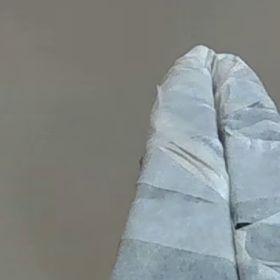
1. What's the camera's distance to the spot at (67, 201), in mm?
410
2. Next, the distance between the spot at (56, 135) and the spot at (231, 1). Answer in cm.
14.1
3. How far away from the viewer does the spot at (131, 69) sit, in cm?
33.7
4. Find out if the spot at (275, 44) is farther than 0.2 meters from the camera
Yes
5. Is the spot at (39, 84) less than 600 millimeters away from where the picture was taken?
Yes
